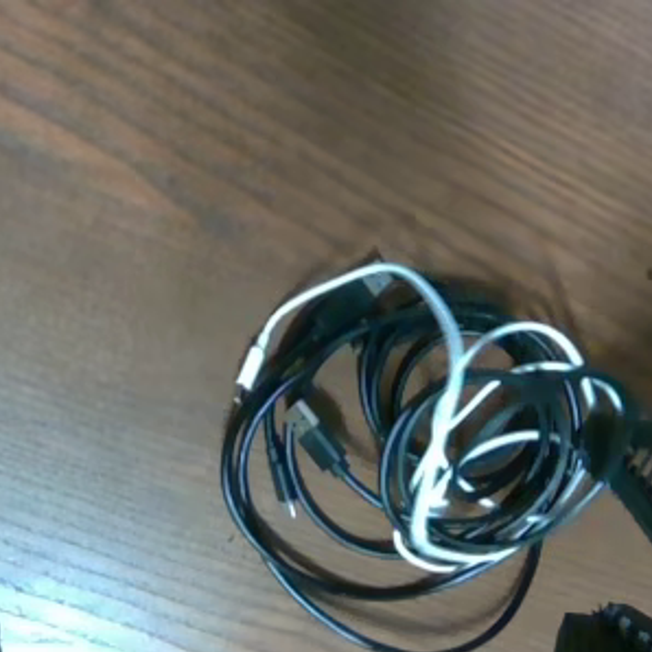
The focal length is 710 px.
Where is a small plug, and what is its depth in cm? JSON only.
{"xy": [322, 447], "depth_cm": 31.5}
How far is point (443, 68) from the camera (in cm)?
32.4
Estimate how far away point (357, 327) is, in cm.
31.5
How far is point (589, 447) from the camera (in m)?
0.30
